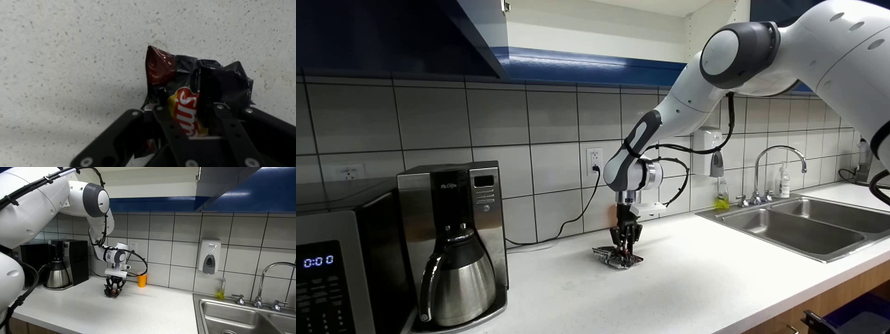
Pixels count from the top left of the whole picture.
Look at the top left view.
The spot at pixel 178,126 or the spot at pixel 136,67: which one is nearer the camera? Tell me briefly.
The spot at pixel 178,126.
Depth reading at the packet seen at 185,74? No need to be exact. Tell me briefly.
Roughly 0.13 m.
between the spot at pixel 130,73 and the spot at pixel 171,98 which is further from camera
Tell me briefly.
My answer is the spot at pixel 130,73.
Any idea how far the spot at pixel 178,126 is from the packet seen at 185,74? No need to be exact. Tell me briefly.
Approximately 0.05 m.
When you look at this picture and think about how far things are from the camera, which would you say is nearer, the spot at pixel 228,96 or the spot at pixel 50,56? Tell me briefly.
The spot at pixel 228,96, by the look of it.
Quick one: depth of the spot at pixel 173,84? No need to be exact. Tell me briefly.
It's roughly 0.14 m from the lens.
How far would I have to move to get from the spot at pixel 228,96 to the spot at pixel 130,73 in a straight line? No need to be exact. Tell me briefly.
Roughly 0.10 m.
